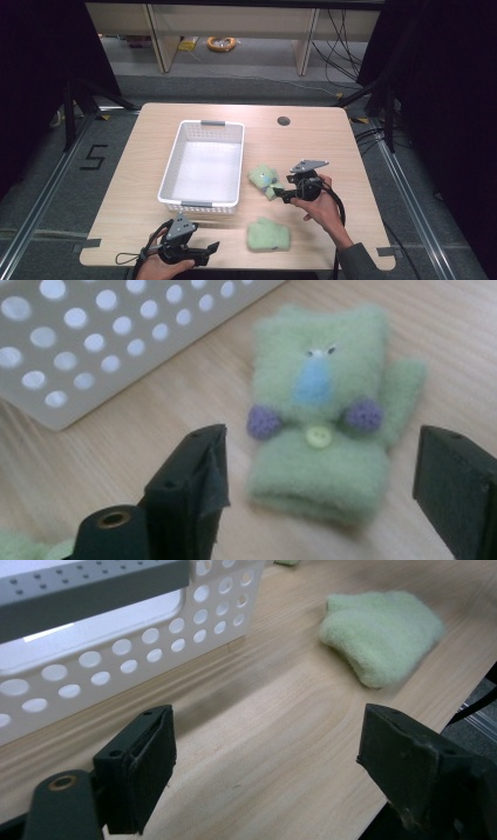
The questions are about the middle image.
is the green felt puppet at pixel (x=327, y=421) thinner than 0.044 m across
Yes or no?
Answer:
No
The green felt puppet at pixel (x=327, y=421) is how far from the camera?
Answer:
Approx. 15.5 cm
